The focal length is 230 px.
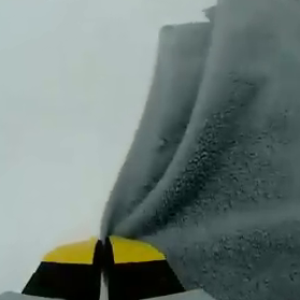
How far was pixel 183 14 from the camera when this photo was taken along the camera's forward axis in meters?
0.23

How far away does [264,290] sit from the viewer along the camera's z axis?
0.10 m

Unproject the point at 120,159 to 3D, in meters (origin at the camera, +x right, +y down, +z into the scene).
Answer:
(-0.019, 0.006, 0.150)

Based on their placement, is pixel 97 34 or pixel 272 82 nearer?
pixel 272 82

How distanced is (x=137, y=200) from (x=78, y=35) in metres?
0.21

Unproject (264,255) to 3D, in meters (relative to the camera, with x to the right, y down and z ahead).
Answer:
(0.065, 0.055, 0.103)

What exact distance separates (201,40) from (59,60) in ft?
0.47

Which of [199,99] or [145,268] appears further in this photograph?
[199,99]

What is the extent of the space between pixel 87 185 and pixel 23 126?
0.285 feet

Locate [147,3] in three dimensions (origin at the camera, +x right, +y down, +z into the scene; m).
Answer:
(0.007, -0.184, 0.248)

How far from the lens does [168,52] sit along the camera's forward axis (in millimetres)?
190

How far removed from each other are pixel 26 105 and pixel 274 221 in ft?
0.70

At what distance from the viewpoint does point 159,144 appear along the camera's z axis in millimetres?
145

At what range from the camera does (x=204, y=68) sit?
0.16m

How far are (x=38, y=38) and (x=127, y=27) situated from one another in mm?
123

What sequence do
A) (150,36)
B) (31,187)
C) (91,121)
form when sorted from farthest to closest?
(150,36) > (91,121) > (31,187)

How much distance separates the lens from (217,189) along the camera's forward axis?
0.414ft

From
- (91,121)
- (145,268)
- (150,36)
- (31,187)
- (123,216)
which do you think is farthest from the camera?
(150,36)

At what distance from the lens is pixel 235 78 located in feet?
0.49

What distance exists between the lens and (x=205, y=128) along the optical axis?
13.7 cm

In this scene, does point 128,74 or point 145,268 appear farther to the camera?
point 128,74

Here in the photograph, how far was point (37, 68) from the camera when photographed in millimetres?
212

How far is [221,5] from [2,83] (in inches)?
9.97
